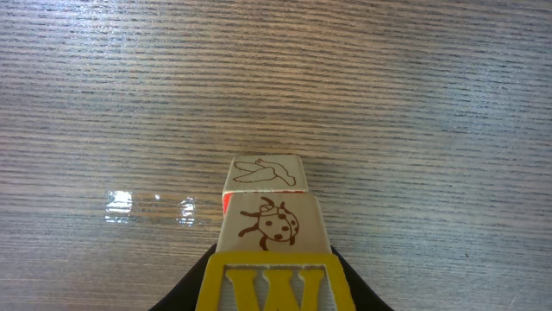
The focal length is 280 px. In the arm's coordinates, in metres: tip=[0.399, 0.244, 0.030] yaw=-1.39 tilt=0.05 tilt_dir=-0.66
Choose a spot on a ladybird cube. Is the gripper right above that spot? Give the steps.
Ladybird cube: pixel (275, 226)
Where the gripper would land: (270, 196)
Error right in the image ≈ 0.001 m
Error up in the image ≈ 0.021 m (measured in the arm's xy plane; from this camera angle, the point appears below the landing spot)
Image right, in the arm's axes = (cos(yaw), sin(yaw)) = (cos(-1.39), sin(-1.39)) = (0.180, -0.984)
Image up, in the arm's axes = (-sin(yaw), cos(yaw)) = (0.984, 0.180)
Move = error right × image right + error up × image up = 0.001 × (0.180, -0.984) + 0.021 × (0.984, 0.180) = (0.021, 0.003) m
New position = tip + move = (0.399, 0.244) + (0.021, 0.003) = (0.420, 0.247) m
Distance to move = √(0.021² + 0.003²) = 0.021 m
Lined up (within 0.02 m)? 0.021 ≥ 0.02, so no
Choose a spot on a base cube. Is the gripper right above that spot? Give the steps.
Base cube: pixel (262, 173)
Where the gripper would land: (270, 196)
Error right in the image ≈ -0.003 m
Error up in the image ≈ 0.022 m
Image right, in the arm's axes = (cos(yaw), sin(yaw)) = (cos(-1.39), sin(-1.39)) = (0.180, -0.984)
Image up, in the arm's axes = (-sin(yaw), cos(yaw)) = (0.984, 0.180)
Move = error right × image right + error up × image up = -0.003 × (0.180, -0.984) + 0.022 × (0.984, 0.180) = (0.021, 0.007) m
New position = tip + move = (0.399, 0.244) + (0.021, 0.007) = (0.420, 0.251) m
Distance to move = √(0.021² + 0.007²) = 0.022 m
Lined up (within 0.02 m)? 0.022 ≥ 0.02, so no
